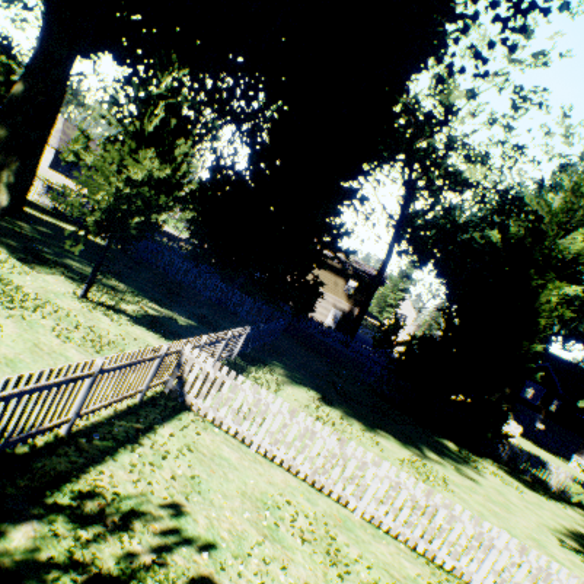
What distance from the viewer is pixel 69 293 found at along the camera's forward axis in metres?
13.7

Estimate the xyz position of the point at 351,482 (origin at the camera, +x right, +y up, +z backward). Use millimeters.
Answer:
(1192, -3948, -9705)

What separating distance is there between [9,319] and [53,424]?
4552 mm

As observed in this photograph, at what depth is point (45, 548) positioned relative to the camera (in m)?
4.72

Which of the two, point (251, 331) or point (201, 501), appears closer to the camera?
point (201, 501)

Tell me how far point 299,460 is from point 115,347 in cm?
537

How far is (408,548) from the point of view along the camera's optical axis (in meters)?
9.60

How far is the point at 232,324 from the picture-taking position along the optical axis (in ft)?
86.4

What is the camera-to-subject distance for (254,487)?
852 centimetres

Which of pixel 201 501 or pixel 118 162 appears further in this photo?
pixel 118 162

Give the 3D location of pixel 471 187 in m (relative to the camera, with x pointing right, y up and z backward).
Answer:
(15.07, 8.90, -41.62)

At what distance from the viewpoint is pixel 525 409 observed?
55.6 metres

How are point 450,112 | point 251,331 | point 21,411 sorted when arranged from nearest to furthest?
point 21,411 < point 251,331 < point 450,112

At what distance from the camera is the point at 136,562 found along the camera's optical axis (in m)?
5.11

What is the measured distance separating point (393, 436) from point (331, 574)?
39.1 ft

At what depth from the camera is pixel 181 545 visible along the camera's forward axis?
19.5 feet

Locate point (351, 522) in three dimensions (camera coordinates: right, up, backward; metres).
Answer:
(1.15, -4.59, -9.34)

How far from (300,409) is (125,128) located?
10229mm

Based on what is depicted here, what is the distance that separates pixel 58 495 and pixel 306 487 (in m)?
5.50

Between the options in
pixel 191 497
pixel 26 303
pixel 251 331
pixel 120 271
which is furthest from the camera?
pixel 120 271

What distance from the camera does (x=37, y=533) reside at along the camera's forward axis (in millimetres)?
4831

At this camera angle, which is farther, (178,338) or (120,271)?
(120,271)

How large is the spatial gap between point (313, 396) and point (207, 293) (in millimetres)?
12157
